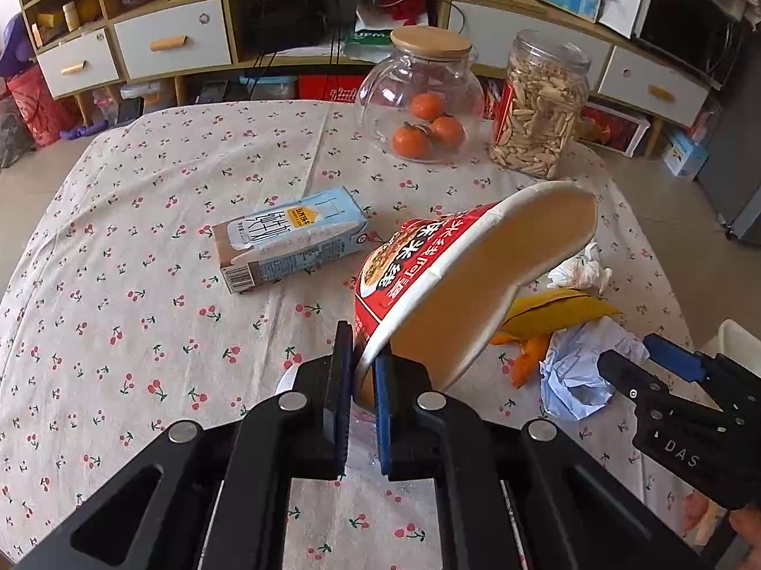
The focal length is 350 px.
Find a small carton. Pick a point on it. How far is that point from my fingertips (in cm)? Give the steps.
Where the fingertips would meet: at (361, 338), depth ≈ 13.1 cm
Small carton: at (281, 241), depth ≈ 25.7 cm
Ahead = object depth - fingertip depth = 25.7 - 13.1 = 12.6 cm
Right of the fingertips ≈ -5.9 cm
Down from the fingertips ≈ -3.9 cm
Total distance = √(ahead² + right² + down²) = √(12.6² + (-5.9)² + (-3.9)²) = 14.4 cm
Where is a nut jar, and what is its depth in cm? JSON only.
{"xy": [546, 90], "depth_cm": 29.1}
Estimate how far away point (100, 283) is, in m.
0.268
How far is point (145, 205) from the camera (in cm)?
32.7
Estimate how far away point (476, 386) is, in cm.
22.9
